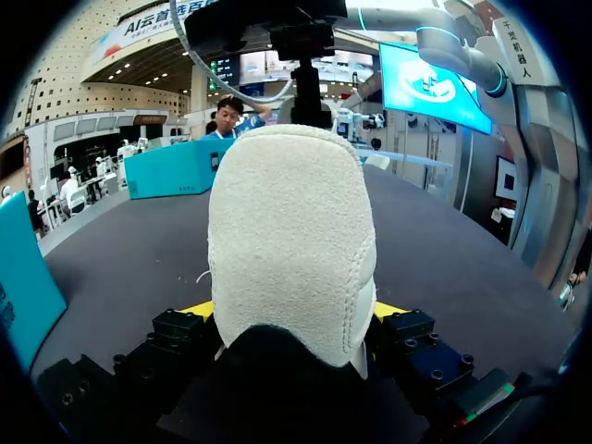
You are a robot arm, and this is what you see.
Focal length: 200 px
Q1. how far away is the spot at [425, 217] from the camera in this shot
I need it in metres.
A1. 0.311 m.

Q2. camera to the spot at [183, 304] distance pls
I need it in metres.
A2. 0.139 m.

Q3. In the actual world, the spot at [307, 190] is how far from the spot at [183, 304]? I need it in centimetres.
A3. 15.0 cm.

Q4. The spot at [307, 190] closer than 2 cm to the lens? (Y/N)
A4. N.

